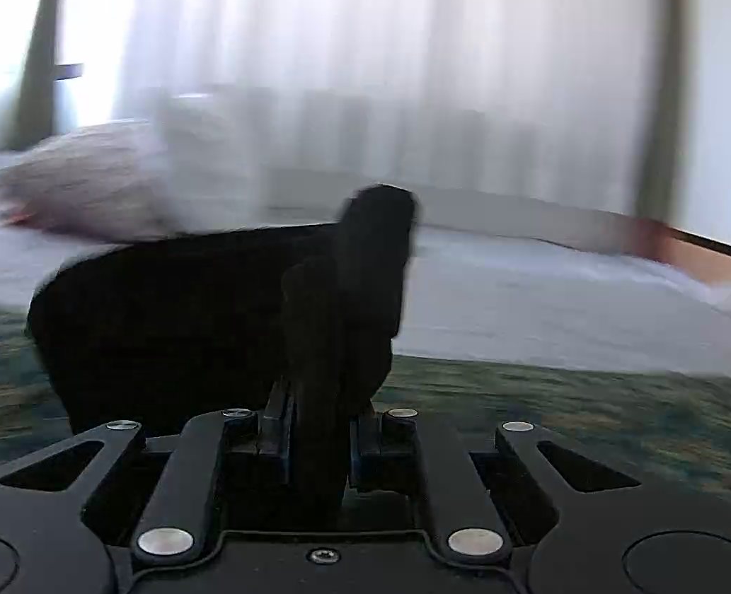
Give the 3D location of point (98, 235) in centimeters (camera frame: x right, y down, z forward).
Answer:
(-55.1, -12.1, 98.8)

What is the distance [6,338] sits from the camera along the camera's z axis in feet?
1.587

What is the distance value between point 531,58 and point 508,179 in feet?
1.435

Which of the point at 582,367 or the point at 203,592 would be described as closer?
the point at 203,592

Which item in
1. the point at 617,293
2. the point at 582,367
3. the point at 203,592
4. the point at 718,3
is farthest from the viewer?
the point at 718,3

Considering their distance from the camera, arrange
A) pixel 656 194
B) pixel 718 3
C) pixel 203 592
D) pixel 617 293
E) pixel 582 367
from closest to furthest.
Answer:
pixel 203 592 → pixel 582 367 → pixel 617 293 → pixel 718 3 → pixel 656 194

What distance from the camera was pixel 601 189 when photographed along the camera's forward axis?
1773 mm

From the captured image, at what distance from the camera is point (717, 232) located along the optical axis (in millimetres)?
1412

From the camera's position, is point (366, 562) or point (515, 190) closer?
point (366, 562)

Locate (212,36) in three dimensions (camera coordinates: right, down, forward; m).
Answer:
(-0.494, -0.854, 1.533)

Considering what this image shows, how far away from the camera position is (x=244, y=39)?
1.548m

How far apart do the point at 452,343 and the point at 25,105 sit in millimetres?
1494

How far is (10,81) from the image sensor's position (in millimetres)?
1292

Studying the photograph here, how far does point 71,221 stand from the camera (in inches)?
38.68

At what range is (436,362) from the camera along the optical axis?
63.8cm

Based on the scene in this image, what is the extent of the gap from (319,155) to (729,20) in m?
1.497

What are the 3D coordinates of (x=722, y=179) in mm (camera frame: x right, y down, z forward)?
(1156, -347, 1381)

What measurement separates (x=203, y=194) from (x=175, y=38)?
0.881 metres

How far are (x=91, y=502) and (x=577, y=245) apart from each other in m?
1.942

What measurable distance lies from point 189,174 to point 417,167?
89.4 cm

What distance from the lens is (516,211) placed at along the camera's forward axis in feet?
5.812

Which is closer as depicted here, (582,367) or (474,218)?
(582,367)

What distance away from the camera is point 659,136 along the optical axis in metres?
1.693
